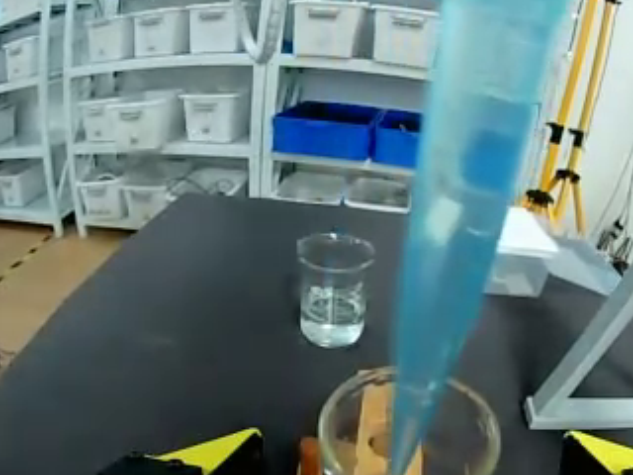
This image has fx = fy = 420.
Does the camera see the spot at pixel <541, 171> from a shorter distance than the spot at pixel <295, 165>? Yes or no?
Yes

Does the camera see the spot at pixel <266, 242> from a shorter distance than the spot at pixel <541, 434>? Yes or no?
No

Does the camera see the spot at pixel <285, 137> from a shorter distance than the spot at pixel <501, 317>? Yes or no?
No

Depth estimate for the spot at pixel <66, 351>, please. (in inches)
13.3

